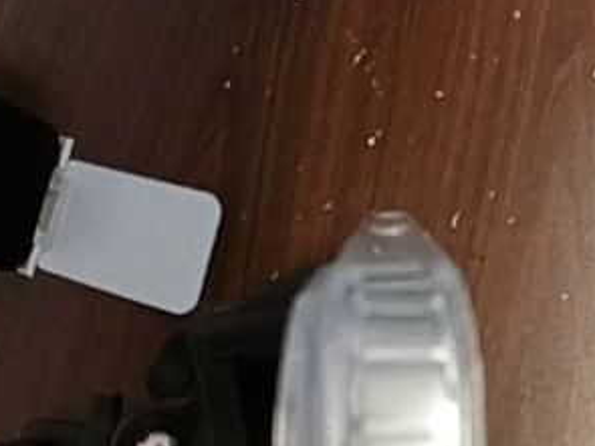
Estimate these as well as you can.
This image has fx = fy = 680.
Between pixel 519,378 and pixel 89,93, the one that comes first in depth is pixel 519,378.
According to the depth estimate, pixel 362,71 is 36.3 cm from the camera.
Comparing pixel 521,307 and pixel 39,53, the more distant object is pixel 39,53.
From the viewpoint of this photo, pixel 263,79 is 37.5 cm away.
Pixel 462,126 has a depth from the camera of 34.4 cm.
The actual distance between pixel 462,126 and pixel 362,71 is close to 6.3 cm.
